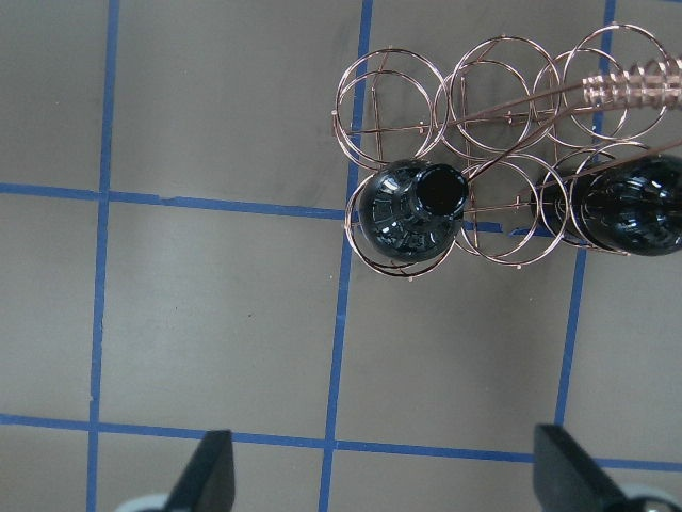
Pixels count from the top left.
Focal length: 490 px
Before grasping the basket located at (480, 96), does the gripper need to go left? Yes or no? no
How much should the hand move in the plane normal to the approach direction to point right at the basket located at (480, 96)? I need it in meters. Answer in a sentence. The in-plane displacement from the gripper axis to the basket located at (480, 96) amounts to 0.121 m to the right and 0.184 m up.
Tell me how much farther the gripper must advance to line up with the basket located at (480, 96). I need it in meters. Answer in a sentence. The axial distance from the jaws to the basket located at (480, 96) is 0.340 m.
